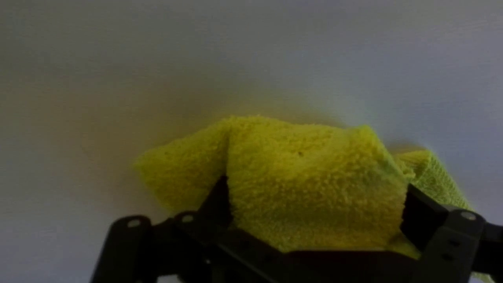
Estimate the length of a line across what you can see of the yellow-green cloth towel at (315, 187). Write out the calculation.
Real size: about 17.9 cm
Edges: (140, 172), (466, 201)
Apparent size = sqrt((466 - 140)^2 + (201 - 172)^2) = 327 px
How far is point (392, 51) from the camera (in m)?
0.128
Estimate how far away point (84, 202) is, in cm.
18.0
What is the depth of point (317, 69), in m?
0.133
